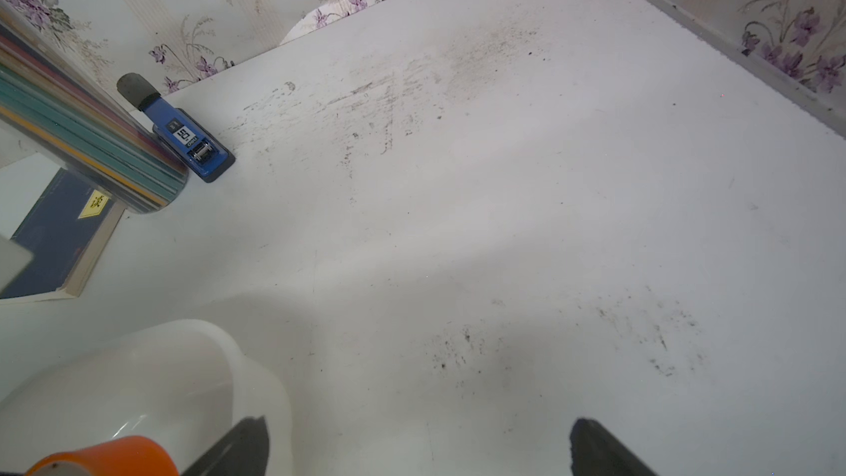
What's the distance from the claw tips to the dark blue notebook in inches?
17.4
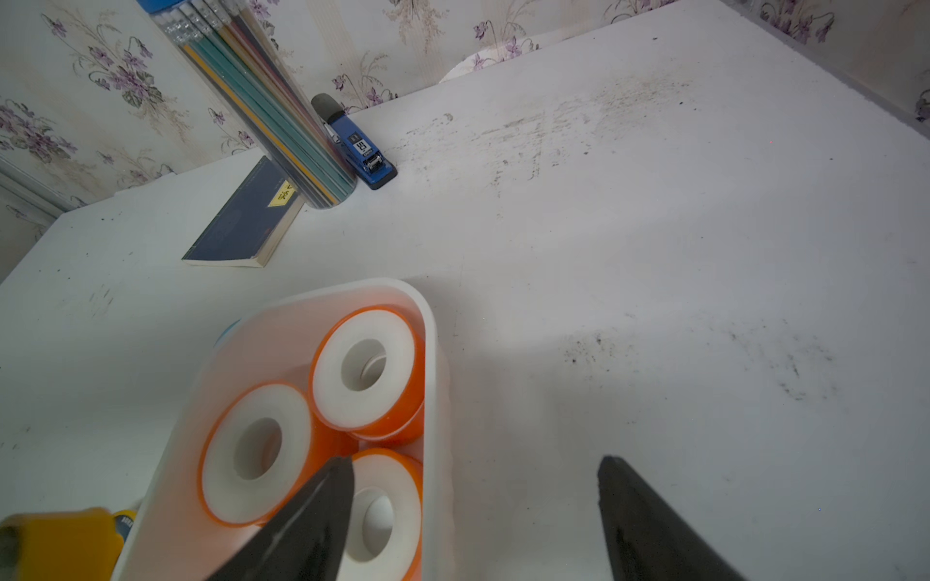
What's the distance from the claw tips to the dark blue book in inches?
16.0
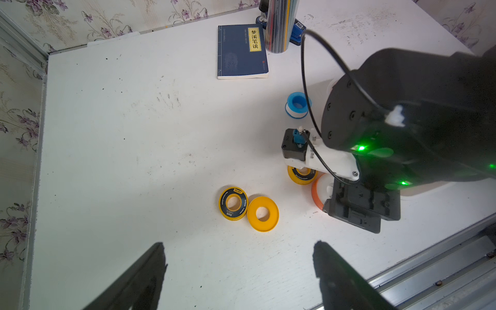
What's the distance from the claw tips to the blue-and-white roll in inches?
13.4
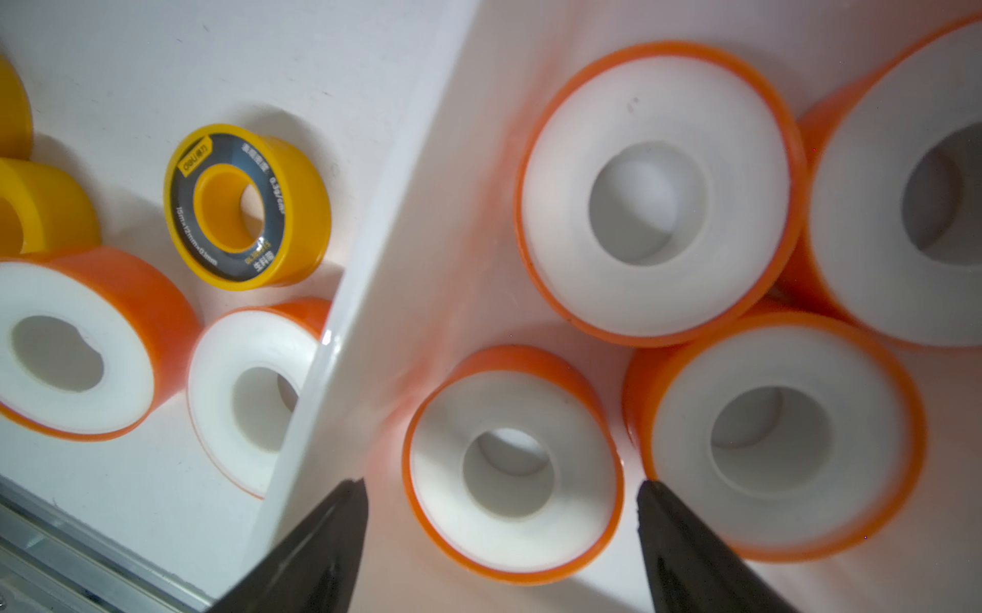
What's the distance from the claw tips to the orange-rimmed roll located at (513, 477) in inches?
1.5
